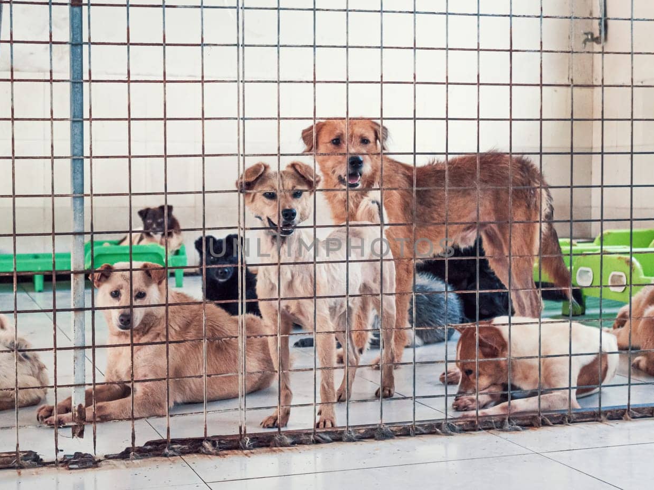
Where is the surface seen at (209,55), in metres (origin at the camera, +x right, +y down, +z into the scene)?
(-1.43, -2.31, 10.13)

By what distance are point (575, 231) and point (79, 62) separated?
8937 millimetres

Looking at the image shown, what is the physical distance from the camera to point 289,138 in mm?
10181

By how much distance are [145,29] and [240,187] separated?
6513 millimetres

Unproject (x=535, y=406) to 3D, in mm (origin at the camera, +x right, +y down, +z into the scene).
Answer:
(1081, 841, 4313)

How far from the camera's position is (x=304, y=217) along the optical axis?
4329mm

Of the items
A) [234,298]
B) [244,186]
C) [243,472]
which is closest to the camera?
[243,472]

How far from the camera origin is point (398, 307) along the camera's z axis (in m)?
5.60

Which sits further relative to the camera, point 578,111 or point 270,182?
point 578,111

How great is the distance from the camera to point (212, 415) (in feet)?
14.5

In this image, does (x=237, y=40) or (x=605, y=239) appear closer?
(x=237, y=40)

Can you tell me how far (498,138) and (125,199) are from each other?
479 centimetres

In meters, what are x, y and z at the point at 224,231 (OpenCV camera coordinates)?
(-1.25, -0.17, 10.18)

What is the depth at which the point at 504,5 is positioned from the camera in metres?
10.2

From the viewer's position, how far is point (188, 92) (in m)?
10.1

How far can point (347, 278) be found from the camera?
381cm

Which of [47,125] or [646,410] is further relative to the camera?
[47,125]

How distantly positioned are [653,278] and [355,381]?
9.81 feet

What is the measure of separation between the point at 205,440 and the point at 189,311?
1220 mm

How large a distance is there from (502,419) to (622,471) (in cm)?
77

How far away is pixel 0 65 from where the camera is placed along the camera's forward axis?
384 inches

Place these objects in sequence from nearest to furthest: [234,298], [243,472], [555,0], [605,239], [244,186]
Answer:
[243,472]
[244,186]
[234,298]
[605,239]
[555,0]

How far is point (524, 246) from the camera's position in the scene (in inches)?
239
